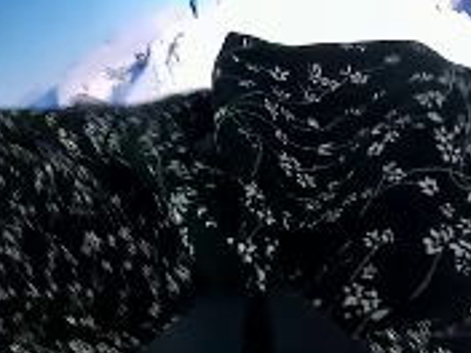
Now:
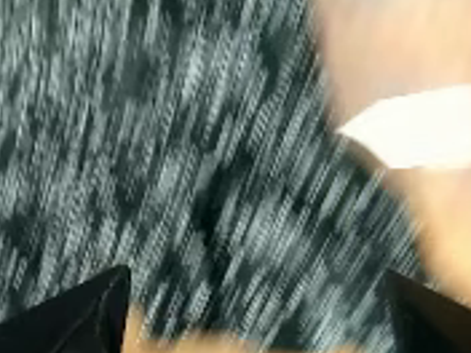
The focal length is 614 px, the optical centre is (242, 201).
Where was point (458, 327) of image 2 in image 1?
on the gripper
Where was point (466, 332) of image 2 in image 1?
on the gripper
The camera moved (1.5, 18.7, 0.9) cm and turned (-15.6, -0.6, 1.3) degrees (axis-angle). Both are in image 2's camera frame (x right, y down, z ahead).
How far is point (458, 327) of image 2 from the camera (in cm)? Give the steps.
Same point in image 1: it moves with the camera, so can't triangulate
Estimated depth ~ 13.5 cm
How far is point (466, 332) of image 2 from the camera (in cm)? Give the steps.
Same point in image 1: it moves with the camera, so can't triangulate
Estimated depth ~ 13.2 cm
